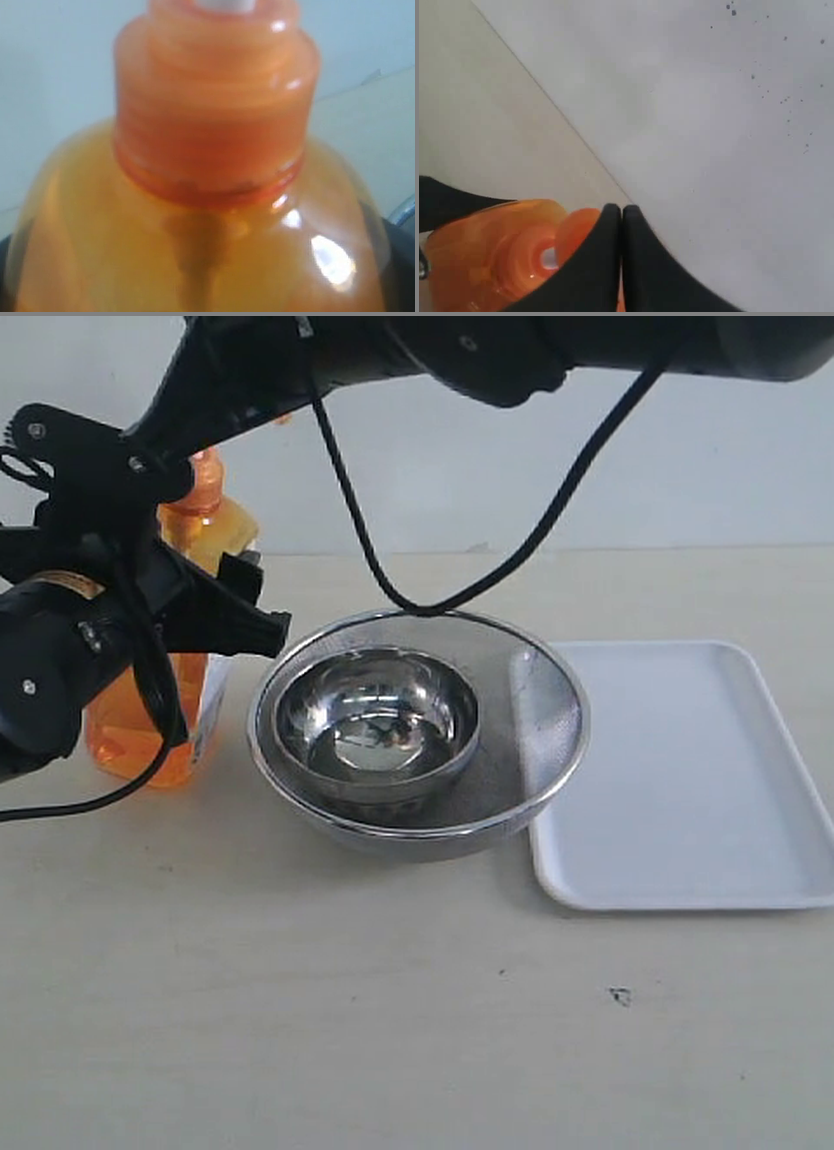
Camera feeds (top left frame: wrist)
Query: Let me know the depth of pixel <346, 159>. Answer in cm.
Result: 38.2 centimetres
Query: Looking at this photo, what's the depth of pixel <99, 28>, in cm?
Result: 35.5 centimetres
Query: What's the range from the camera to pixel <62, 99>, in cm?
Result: 38.7 centimetres
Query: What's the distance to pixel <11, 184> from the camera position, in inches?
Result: 17.0 inches
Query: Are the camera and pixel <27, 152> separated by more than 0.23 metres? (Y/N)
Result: Y
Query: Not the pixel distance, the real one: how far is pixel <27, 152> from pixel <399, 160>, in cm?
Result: 32.7 centimetres
